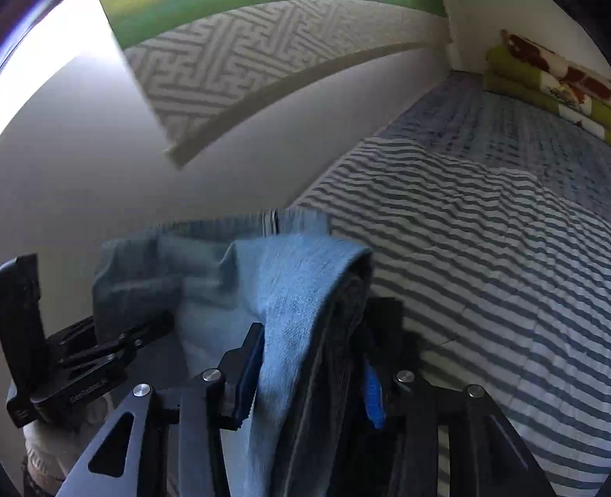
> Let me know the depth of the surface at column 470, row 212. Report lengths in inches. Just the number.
12.8
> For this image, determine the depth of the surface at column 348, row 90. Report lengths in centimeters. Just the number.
48.0
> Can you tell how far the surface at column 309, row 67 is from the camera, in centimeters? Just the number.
35.5
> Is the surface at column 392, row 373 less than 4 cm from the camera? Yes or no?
No
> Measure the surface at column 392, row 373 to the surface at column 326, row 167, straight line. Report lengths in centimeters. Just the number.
50.0
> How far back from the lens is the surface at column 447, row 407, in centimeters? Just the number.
5.7
